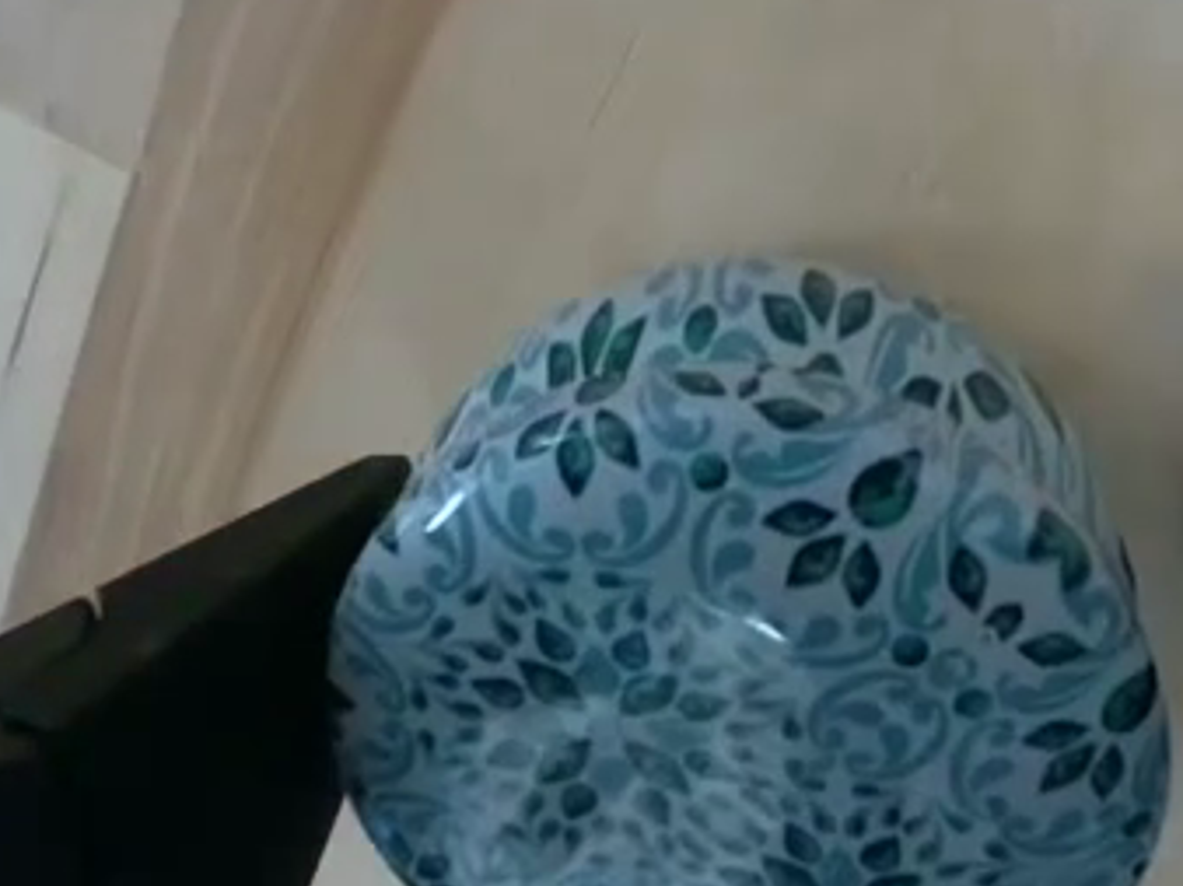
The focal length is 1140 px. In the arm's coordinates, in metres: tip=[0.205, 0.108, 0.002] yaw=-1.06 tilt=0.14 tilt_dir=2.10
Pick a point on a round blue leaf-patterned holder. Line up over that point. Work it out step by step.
Round blue leaf-patterned holder: at (747, 663)
Spot straight below the gripper: (825, 502)
Offset right in the picture ≈ -0.003 m
Offset up in the picture ≈ 0.006 m (measured in the arm's xy plane; from this camera angle, the point appears below the landing spot)
Picture right, in the arm's axes = (cos(yaw), sin(yaw)) = (cos(-1.06), sin(-1.06)) = (0.489, -0.872)
Picture up, in the arm's axes = (-sin(yaw), cos(yaw)) = (0.872, 0.489)
Move = offset right × picture right + offset up × picture up = -0.003 × (0.489, -0.872) + 0.006 × (0.872, 0.489) = (0.004, 0.006) m
Goal = tip + move = (0.205, 0.108) + (0.004, 0.006) = (0.209, 0.114) m
Length of the move = √(0.004² + 0.006²) = 0.007 m
Lined up to begin with (within 0.02 m)? 0.007 < 0.02, so yes
